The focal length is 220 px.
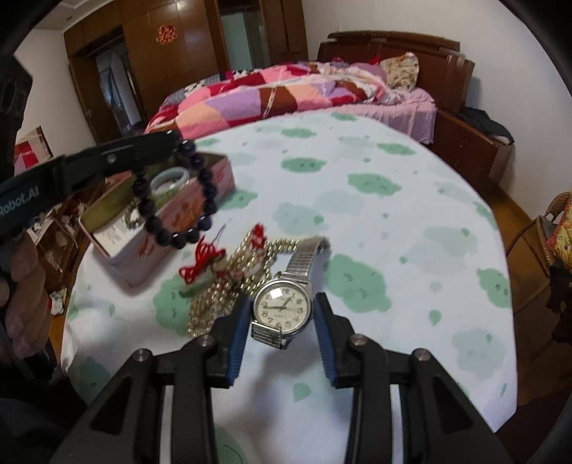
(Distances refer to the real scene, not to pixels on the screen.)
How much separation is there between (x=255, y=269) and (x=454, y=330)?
0.590 ft

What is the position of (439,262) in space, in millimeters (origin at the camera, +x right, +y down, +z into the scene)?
(152, 18, 166)

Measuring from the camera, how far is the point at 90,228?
232mm

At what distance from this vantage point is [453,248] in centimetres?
17.1

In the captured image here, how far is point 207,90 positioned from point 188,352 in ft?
4.312

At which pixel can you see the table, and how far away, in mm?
(375, 221), 216 mm

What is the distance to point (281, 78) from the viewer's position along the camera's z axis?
1.030 m

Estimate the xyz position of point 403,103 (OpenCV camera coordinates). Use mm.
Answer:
(782, -885, 1008)

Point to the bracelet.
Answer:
(172,191)

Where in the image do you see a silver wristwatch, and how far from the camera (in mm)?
(282, 307), 119 mm

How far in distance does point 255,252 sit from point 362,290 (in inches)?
3.93

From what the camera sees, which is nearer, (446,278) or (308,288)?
(308,288)

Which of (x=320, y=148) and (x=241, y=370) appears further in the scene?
(x=320, y=148)

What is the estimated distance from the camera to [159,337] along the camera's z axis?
154 millimetres

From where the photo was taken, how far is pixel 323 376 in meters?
0.127

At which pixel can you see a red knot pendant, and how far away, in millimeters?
(200, 264), 200 millimeters

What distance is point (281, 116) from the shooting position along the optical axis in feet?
2.989

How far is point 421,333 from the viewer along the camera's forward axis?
0.428ft

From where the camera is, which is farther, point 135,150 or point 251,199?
point 251,199

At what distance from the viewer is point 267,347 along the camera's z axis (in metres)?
0.148

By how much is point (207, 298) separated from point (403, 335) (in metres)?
0.161
